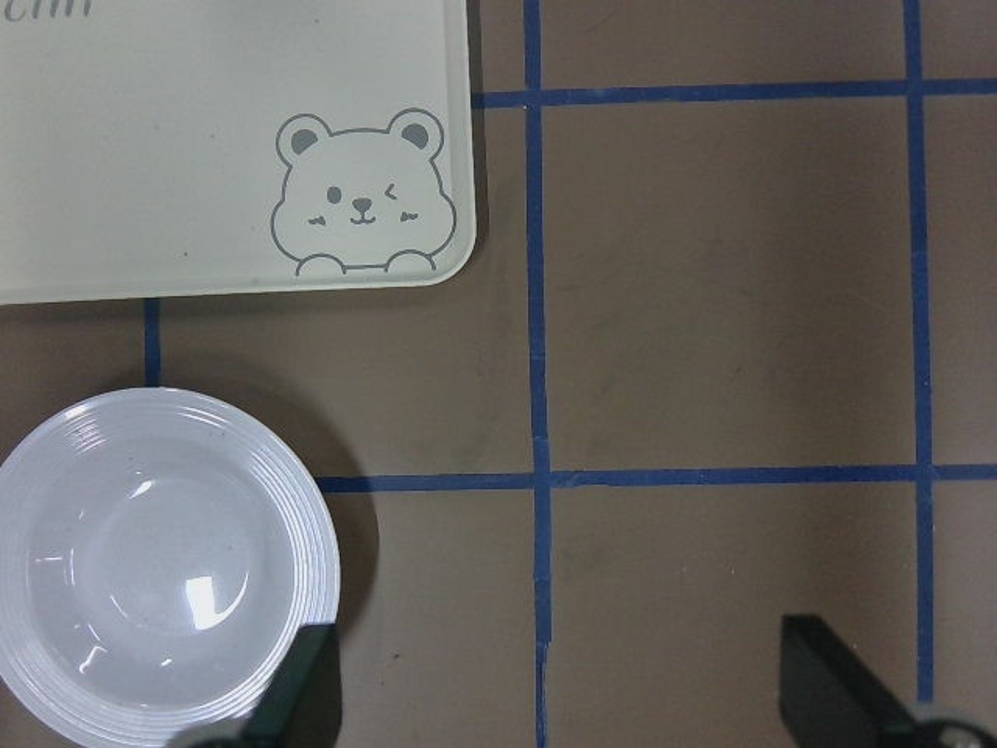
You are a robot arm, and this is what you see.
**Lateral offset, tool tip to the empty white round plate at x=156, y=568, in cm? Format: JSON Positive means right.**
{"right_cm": -22.9}

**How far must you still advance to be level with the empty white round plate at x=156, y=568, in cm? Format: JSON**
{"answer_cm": 28.4}

